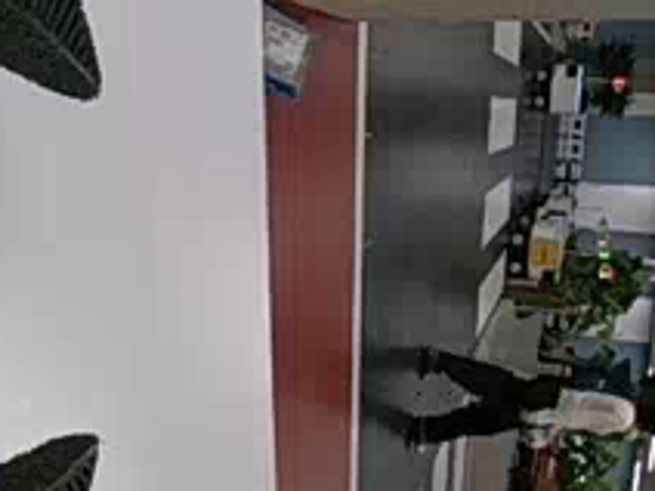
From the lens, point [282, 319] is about 95in away.
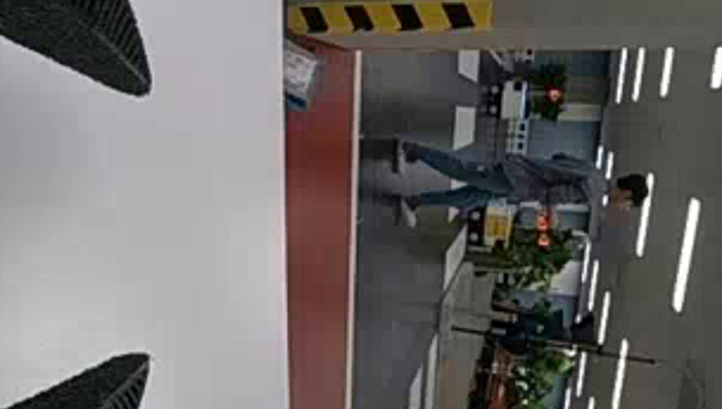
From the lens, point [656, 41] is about 83in away.
